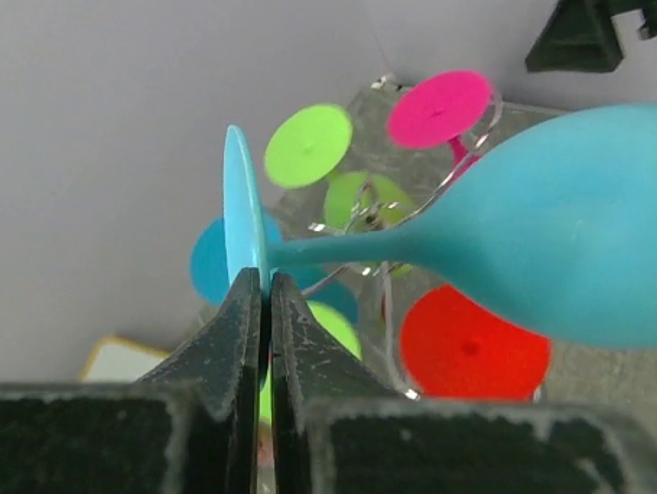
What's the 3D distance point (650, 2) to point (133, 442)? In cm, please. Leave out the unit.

46.8

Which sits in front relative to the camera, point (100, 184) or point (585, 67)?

point (585, 67)

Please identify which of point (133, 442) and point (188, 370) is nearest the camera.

point (133, 442)

